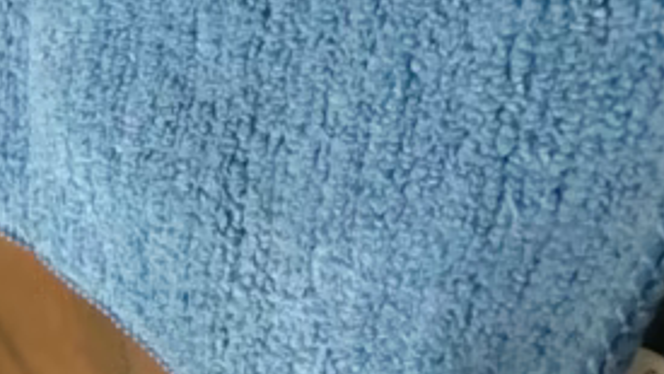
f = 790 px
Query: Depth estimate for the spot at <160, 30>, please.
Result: About 13.6 centimeters from the camera.
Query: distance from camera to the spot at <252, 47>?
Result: Maybe 12.1 centimeters.
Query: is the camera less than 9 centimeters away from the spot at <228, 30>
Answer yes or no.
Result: no
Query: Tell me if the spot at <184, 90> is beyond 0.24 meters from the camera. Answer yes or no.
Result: no
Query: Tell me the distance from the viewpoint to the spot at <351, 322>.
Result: The camera is 11.4 centimeters from the spot at <351, 322>.
